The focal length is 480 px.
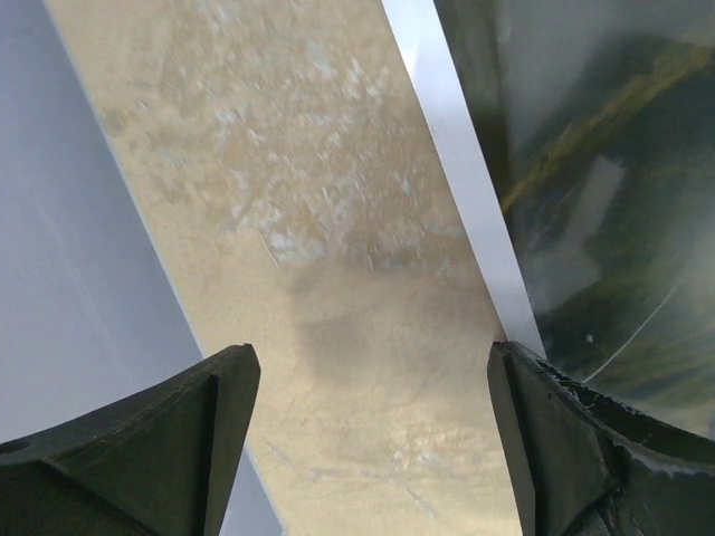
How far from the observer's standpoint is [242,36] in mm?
142

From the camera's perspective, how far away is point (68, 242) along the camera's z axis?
0.673 ft

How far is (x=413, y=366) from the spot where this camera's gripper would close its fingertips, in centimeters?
2.2

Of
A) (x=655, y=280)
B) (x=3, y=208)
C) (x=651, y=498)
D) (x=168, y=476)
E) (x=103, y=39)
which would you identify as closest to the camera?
(x=651, y=498)

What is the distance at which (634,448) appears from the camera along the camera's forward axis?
0.066 m

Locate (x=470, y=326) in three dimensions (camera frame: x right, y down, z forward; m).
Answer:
(0.036, 0.018, 0.149)

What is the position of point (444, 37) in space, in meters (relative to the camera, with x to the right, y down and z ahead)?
(0.022, -0.058, 0.120)

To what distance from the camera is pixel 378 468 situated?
0.621 feet

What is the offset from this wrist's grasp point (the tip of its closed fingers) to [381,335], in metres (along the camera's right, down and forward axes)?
(0.003, -0.003, 0.015)

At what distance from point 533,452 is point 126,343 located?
0.600ft

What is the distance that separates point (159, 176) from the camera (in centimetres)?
17.5

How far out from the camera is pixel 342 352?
17.3cm

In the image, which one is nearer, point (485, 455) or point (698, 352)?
point (698, 352)

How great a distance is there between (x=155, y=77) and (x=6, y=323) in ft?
0.344

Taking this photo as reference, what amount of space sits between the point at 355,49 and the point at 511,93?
0.043 metres

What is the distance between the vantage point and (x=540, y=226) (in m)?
0.128

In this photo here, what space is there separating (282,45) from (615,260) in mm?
110

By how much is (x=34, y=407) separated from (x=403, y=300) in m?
0.146

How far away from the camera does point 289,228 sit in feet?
0.529

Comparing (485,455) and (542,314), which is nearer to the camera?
(542,314)

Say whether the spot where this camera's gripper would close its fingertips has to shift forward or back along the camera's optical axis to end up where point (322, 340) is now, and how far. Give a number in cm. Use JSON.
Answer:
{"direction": "forward", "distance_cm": 2.7}

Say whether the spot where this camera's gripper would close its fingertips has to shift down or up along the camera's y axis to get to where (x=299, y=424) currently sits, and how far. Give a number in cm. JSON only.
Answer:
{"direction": "down", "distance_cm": 3.7}

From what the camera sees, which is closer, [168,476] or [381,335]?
[168,476]

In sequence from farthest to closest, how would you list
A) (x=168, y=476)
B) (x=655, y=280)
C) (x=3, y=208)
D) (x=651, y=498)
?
(x=3, y=208)
(x=655, y=280)
(x=168, y=476)
(x=651, y=498)

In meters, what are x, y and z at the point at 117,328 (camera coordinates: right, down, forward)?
(-0.105, 0.027, 0.220)

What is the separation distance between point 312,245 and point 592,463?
10.7cm

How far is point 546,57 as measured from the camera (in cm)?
11.2
